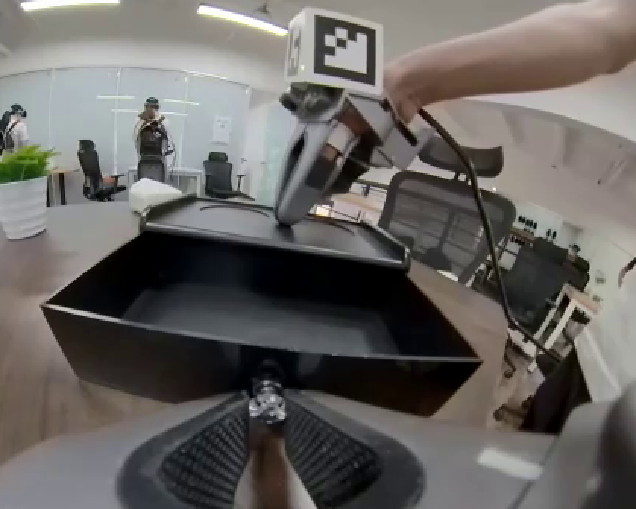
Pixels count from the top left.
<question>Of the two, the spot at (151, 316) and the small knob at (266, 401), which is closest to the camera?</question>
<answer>The small knob at (266, 401).</answer>
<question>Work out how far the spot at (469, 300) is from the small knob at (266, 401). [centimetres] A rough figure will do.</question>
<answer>41 centimetres.</answer>
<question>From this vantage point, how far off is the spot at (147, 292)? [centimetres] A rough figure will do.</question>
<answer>17 centimetres.</answer>
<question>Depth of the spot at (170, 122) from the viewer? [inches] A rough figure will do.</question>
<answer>114 inches.</answer>
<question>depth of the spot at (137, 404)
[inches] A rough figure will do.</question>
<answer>4 inches.</answer>
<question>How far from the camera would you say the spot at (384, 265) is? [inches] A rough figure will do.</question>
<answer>8 inches.</answer>
